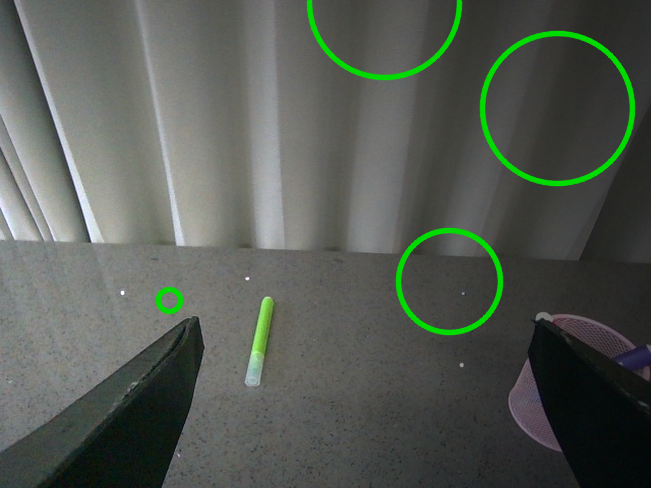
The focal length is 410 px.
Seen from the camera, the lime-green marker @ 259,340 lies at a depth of 46.7 cm.
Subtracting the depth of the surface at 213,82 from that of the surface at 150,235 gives 15.6 cm.
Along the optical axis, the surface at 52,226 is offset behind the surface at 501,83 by 12.3 cm.
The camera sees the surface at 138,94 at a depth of 55.3 cm.
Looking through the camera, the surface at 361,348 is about 48.0 cm away.
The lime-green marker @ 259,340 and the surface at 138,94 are 37.5 cm apart.
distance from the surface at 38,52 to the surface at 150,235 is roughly 30.2 cm
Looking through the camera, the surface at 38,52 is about 48.2 cm away.
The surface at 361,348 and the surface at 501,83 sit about 37.8 cm from each other.
